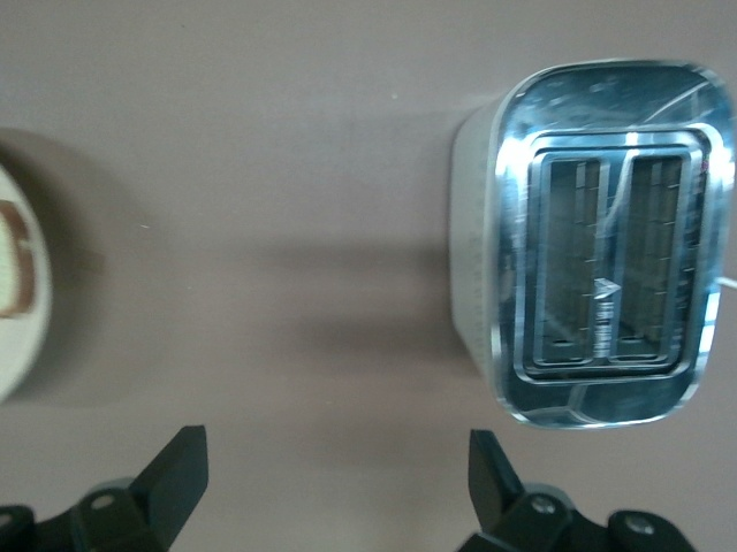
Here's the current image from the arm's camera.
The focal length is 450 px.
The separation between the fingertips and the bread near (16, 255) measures 44.6 cm.
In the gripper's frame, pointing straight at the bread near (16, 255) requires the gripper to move up.
